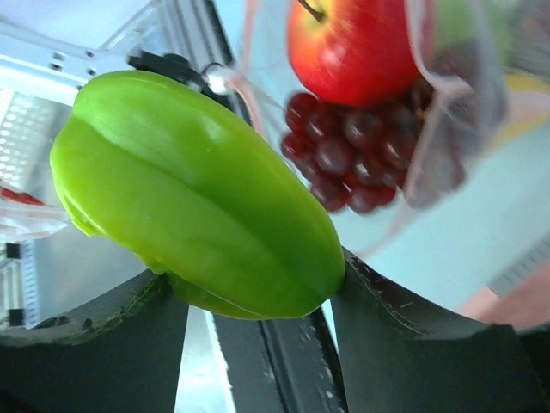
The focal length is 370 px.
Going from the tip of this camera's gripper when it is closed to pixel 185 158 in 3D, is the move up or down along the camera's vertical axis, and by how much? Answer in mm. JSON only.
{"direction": "up", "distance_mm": 29}

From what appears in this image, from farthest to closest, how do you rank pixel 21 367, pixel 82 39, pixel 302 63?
1. pixel 82 39
2. pixel 302 63
3. pixel 21 367

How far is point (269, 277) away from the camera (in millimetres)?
98

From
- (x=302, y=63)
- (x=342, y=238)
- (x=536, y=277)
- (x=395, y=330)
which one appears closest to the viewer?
(x=395, y=330)

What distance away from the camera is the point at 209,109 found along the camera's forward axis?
0.283ft

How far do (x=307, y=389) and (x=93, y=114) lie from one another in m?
0.358

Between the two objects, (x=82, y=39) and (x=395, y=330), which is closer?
(x=395, y=330)

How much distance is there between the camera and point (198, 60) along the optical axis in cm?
53.8

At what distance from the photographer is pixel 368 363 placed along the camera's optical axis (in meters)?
0.093

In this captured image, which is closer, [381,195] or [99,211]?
[99,211]

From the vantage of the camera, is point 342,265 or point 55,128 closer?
point 342,265

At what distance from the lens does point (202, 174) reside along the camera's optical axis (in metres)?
0.087

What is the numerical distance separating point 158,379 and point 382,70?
0.170 m

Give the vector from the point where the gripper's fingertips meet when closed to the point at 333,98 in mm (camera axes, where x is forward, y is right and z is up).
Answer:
(59, 38, 78)

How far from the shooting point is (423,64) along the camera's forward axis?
5.92 inches

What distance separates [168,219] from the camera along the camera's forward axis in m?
0.089

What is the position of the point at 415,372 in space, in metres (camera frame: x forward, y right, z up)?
(0.065, 0.024, -0.029)

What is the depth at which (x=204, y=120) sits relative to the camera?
0.085m

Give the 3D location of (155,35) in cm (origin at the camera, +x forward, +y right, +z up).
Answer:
(59.7, -19.7, 27.9)

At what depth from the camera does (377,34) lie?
17.8 cm

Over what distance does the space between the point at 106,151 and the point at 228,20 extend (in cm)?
50.9

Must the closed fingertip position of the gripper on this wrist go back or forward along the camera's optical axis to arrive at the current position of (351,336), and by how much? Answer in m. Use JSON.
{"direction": "back", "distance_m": 0.040}

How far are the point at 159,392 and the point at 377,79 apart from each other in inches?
6.72

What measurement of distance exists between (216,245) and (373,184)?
138mm

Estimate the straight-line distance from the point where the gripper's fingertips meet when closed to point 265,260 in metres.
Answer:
0.054

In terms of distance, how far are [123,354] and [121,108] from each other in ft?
0.179

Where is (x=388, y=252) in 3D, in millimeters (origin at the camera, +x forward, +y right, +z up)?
(364, 111, -45)
